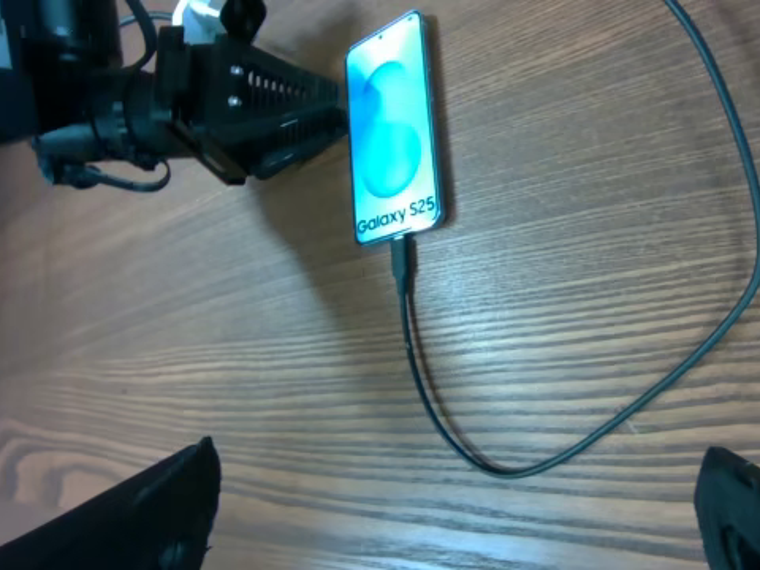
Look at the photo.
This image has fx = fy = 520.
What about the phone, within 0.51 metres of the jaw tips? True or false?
true
